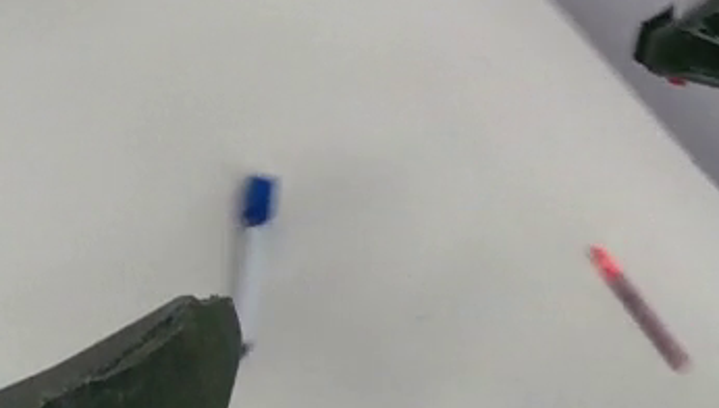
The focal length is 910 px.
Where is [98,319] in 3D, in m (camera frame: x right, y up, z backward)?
(-0.100, -0.045, -0.370)

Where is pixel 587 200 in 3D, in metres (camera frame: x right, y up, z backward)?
(0.158, 0.002, -0.613)

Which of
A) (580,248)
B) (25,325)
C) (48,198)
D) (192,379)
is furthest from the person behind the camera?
(580,248)

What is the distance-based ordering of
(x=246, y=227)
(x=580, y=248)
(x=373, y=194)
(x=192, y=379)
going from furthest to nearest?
(x=580, y=248), (x=373, y=194), (x=246, y=227), (x=192, y=379)

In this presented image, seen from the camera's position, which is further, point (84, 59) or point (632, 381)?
point (632, 381)

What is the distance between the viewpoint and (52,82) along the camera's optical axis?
1.398ft

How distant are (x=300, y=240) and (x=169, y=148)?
7.5 centimetres

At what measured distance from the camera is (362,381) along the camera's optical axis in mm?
417

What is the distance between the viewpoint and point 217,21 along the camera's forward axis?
513 mm

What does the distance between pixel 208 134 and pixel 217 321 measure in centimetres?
33.3

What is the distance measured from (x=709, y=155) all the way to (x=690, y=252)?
0.25 metres

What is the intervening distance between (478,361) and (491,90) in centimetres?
22.9

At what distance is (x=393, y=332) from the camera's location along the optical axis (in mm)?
446

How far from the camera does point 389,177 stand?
512 millimetres

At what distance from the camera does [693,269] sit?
64.1 cm

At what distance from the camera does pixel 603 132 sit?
685 mm

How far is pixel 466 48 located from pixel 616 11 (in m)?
0.31

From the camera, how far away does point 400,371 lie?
17.08 inches

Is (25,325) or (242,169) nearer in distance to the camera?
(25,325)

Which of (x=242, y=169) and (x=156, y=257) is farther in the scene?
(x=242, y=169)

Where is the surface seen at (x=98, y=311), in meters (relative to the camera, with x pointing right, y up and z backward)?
(-0.101, -0.042, -0.372)

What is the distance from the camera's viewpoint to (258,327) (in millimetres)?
405

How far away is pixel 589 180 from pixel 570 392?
0.638 ft
